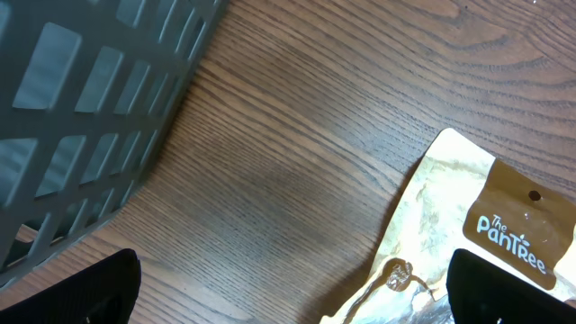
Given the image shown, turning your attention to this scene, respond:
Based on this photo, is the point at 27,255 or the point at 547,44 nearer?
the point at 27,255

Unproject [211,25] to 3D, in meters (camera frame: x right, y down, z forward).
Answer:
(-0.056, -0.099, 0.210)

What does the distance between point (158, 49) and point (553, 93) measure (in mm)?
264

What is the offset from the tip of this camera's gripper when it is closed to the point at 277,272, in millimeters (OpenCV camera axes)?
(-9, 54, 140)

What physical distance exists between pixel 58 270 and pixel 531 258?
1.209 feet

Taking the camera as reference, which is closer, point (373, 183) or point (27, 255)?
point (27, 255)

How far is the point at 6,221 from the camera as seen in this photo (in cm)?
10.5

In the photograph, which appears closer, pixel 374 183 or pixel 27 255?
pixel 27 255

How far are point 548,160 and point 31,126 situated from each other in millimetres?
298

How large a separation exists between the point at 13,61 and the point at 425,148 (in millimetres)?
225

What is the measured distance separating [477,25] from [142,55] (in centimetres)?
22.1

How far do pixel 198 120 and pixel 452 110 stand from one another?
0.629ft

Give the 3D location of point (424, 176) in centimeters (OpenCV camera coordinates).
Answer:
(9.7, 1.0, 21.0)

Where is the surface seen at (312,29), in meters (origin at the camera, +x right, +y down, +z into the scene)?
(0.017, -0.099, 0.216)

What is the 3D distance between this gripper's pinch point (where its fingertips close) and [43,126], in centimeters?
9.6

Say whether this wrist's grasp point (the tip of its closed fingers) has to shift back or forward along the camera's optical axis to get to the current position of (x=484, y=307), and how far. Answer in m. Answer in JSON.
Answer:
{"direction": "back", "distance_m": 0.024}

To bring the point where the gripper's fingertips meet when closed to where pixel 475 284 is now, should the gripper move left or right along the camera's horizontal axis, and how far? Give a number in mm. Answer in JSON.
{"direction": "right", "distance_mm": 48}

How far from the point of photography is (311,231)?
0.754 ft

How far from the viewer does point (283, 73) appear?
0.723 ft

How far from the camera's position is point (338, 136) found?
0.221 metres

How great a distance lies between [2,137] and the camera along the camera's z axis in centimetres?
8.6

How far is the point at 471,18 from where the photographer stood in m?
0.207

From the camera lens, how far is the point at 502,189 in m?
0.203

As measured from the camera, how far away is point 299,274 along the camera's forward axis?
0.234 meters

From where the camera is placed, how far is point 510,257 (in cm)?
19.3
